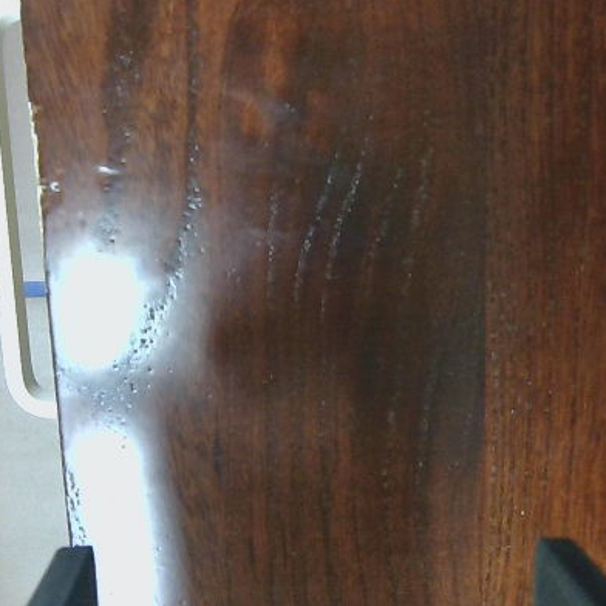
Input: How far do I need to slide sideways to line up with the smooth white plastic-looking handle at (0, 11) in cm? Format: JSON Count left as positive.
Output: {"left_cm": 11.0}
Input: Seen from my wrist camera, is the smooth white plastic-looking handle at (0, 11) above or below my line, and how far in cm? Format: JSON Use signs: + is down.
Output: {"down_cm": -15.4}
Input: What's the along-axis gap between the gripper tips and the smooth white plastic-looking handle at (0, 11) in cm? Format: JSON
Output: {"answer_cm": 12.9}
